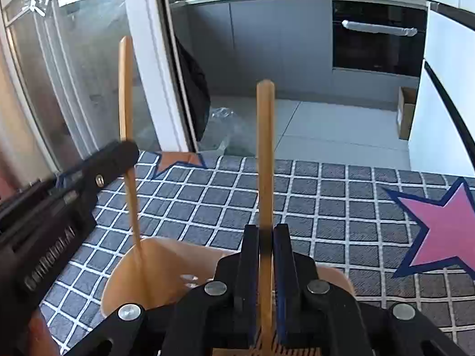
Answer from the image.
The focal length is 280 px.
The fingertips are 17.3 cm off the table.
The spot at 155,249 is 12.7 cm above the table.
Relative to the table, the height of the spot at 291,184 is 0.0 cm.
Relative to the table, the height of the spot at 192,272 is 10.9 cm.
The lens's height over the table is 27.9 cm.
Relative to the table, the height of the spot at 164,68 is 16.8 cm.
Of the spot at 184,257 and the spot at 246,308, the spot at 246,308 is higher.
